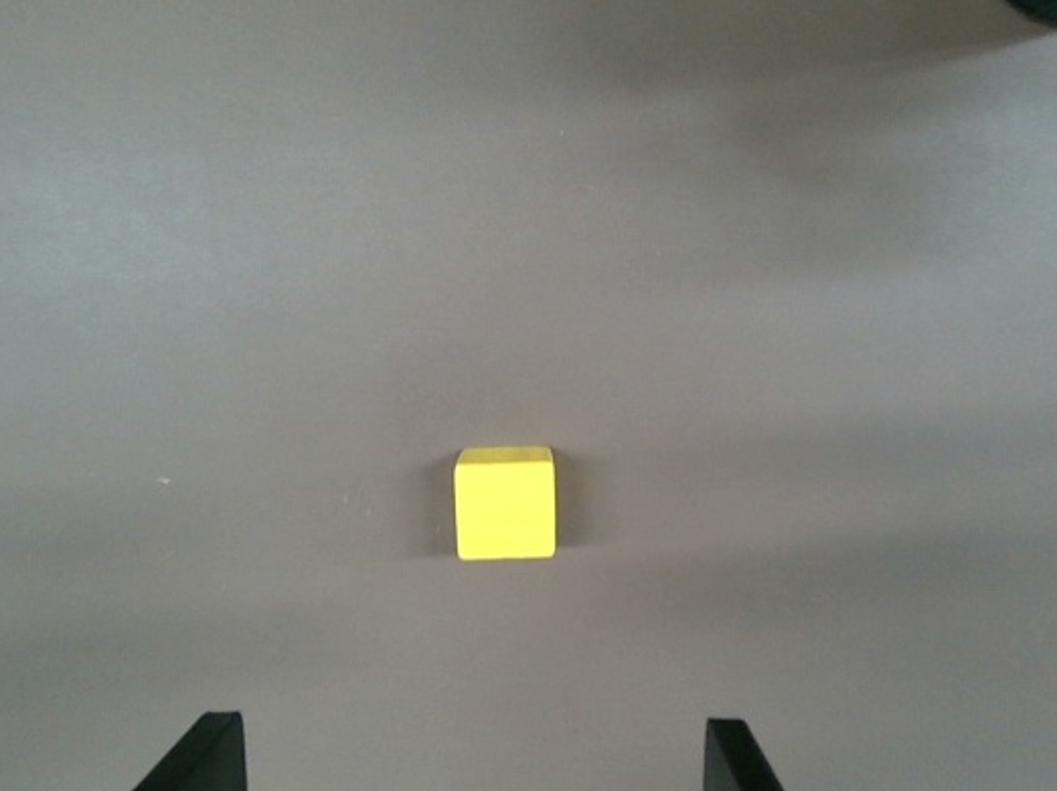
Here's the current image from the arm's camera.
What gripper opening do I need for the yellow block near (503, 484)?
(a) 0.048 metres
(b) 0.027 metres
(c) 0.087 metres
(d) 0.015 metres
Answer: (a)
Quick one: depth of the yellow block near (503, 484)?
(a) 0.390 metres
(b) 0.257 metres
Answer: (a)
